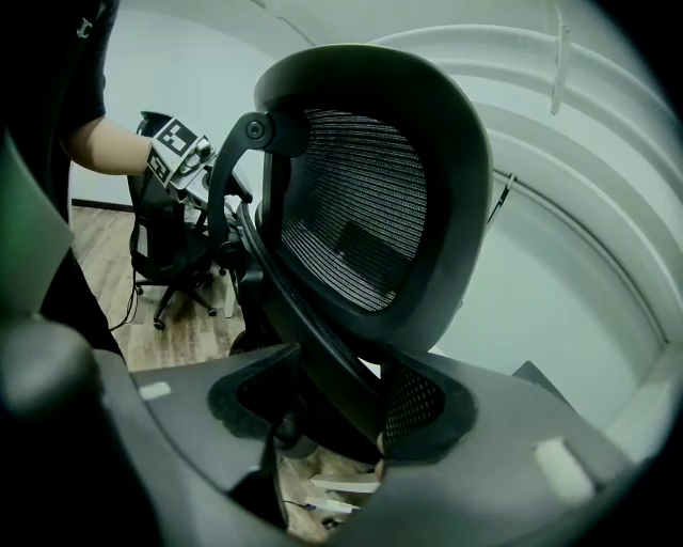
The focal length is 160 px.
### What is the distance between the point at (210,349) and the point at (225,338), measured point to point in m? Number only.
0.134

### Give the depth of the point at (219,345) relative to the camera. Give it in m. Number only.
0.871

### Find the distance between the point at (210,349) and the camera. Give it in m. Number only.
0.816

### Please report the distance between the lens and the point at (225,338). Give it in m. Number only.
0.935

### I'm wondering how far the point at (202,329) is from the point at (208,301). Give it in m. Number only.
0.258

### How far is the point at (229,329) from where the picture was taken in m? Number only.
1.004

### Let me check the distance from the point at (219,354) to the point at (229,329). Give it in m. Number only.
0.209

